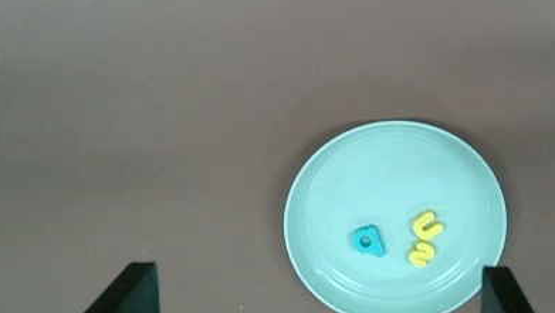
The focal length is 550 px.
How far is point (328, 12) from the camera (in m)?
0.472
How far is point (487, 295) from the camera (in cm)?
14.1
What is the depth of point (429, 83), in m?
0.485
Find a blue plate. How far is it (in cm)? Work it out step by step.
Location: (383, 174)
Opposite edges: (284, 223), (506, 223)
Size in pixels = 506 - 284 = 222 px
Real size ≈ 19.7 cm
Distance = focal length * real size / size in pixels = 550 * 19.7 / 222 = 48.8 cm
